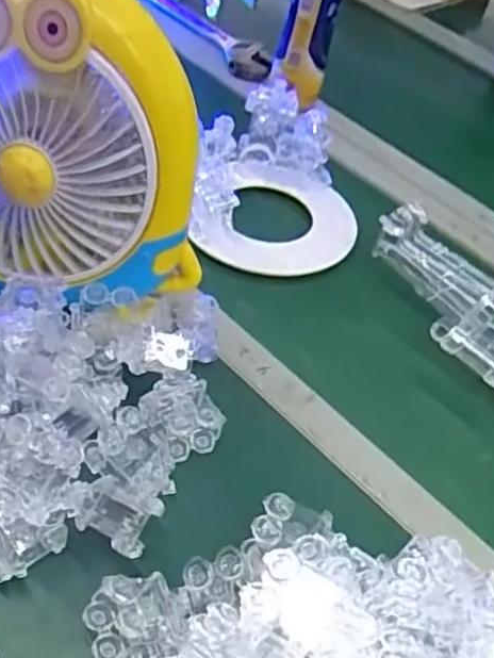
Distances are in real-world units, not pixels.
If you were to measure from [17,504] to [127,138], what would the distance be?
0.260 m

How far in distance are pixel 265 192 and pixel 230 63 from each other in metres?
0.249

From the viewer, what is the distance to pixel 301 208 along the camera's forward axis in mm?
779

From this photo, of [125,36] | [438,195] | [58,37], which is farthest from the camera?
[438,195]

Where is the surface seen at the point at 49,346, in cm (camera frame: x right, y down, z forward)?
(-15.2, 1.4, 50.4)

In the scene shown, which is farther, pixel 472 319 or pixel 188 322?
pixel 472 319

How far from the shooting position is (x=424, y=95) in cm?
113.9

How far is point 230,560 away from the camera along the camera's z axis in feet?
1.307

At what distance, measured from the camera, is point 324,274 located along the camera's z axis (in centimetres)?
72.3

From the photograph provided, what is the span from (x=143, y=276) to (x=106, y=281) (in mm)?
31

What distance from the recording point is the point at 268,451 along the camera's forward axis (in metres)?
0.541

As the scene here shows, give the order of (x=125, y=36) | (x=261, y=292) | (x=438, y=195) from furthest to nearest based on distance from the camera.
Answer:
(x=438, y=195)
(x=261, y=292)
(x=125, y=36)

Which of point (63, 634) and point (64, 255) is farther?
point (64, 255)

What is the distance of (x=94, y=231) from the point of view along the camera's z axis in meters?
0.536

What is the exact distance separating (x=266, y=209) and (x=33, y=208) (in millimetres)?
326

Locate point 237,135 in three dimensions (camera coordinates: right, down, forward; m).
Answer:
(-0.015, -0.198, 0.773)

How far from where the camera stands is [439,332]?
2.109 feet

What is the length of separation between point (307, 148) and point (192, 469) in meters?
0.409

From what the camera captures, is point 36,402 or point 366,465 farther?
point 366,465

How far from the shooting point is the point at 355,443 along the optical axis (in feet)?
1.832

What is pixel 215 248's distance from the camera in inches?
27.99

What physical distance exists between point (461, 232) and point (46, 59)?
512 millimetres

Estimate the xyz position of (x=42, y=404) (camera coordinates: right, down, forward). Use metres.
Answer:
(-0.157, 0.057, 0.492)
